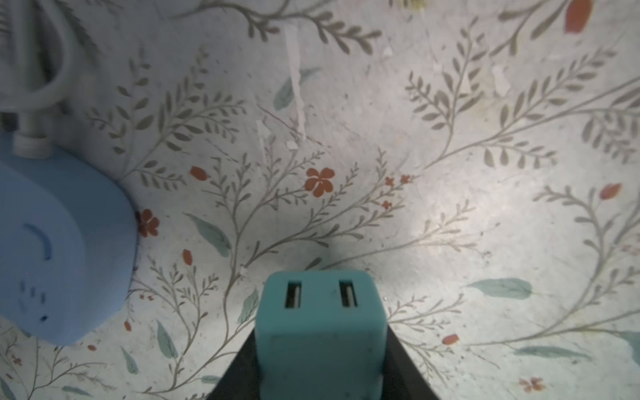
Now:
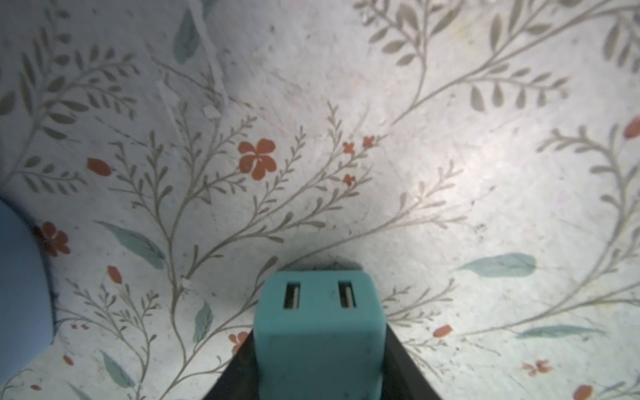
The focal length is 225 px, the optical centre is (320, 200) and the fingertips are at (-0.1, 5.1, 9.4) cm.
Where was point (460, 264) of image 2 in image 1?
[469, 282]
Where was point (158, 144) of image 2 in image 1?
[247, 162]
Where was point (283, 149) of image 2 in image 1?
[340, 176]
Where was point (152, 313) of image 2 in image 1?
[209, 293]
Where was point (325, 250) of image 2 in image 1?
[360, 257]
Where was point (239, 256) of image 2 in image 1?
[290, 254]
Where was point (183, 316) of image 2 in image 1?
[234, 299]
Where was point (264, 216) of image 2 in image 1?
[317, 225]
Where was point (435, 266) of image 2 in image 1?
[448, 281]
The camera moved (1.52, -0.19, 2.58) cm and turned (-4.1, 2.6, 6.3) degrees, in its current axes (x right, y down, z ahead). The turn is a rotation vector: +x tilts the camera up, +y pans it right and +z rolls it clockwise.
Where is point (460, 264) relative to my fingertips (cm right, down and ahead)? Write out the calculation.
Match in image 1: (469, 282)
Lens distortion: small, but non-square pixels can throw off triangulation
Depth ≈ 8.4 cm
Right of the camera ≈ 5.2 cm
Down from the camera ≈ 2.2 cm
Offset = (right, down, depth) - fingertips = (5.2, 2.2, 8.4) - (-0.1, 5.1, 9.4) = (5.3, -2.9, -1.0) cm
Would closing now pinch that exact spot? no
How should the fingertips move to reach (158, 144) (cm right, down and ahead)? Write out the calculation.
Match in image 1: (247, 162)
Lens distortion: small
Corrected for the turn = (247, 162) rotated by (4.1, -2.6, -6.3) degrees = (230, 154)
Disparity in x = 230 - 158 = 72 px
Pixels from centre = 230 - 320 = -90 px
Depth = (focal length · move right - pixels from centre · move ahead) / disparity = (225 · 1.52 - (-90) · 2.58) / 72 = (342 - (-232.2)) / 72 = 574.2 / 72 = 8.0 cm
Right of the camera ≈ -5.7 cm
Down from the camera ≈ -1.8 cm
Offset = (right, down, depth) - fingertips = (-5.7, -1.8, 8.0) - (-0.1, 5.1, 9.4) = (-5.6, -6.9, -1.4) cm
Would closing now pinch that exact spot? no
